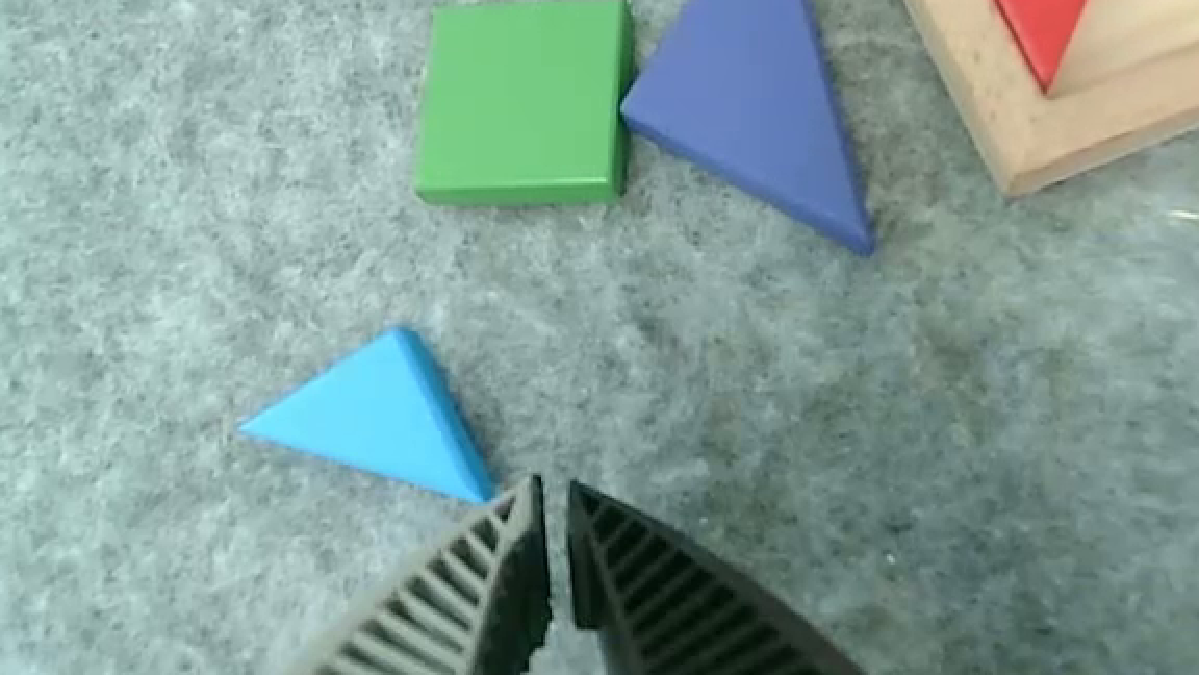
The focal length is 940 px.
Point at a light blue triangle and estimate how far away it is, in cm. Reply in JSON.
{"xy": [373, 415], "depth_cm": 15.0}
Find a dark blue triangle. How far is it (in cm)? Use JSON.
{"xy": [756, 73], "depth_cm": 15.5}
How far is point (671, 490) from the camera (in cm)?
14.8
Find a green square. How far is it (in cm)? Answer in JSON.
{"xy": [521, 98], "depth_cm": 16.1}
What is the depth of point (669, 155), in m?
0.16
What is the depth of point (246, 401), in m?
0.16
